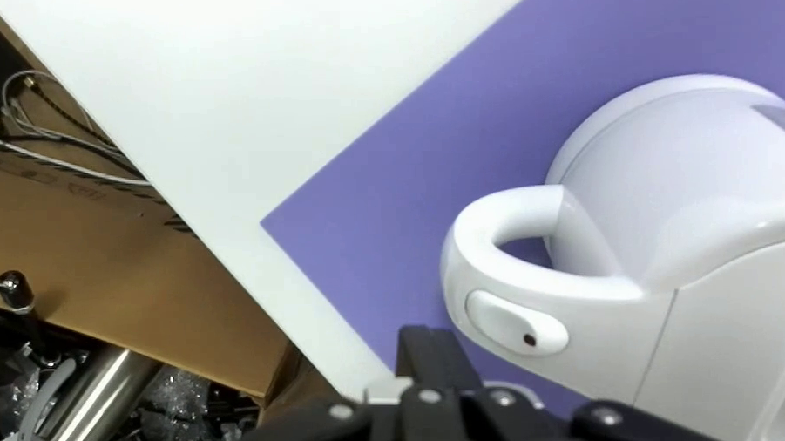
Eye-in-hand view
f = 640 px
After mirroring the image left-to-right, would the white switch at pixel (526, 330) sit to the left or right of the kettle at pixel (693, 313)?
Right
To set a cup at the far left of the pair in the image, next to which object should it go, the kettle at pixel (693, 313) or the white switch at pixel (526, 330)?
The white switch
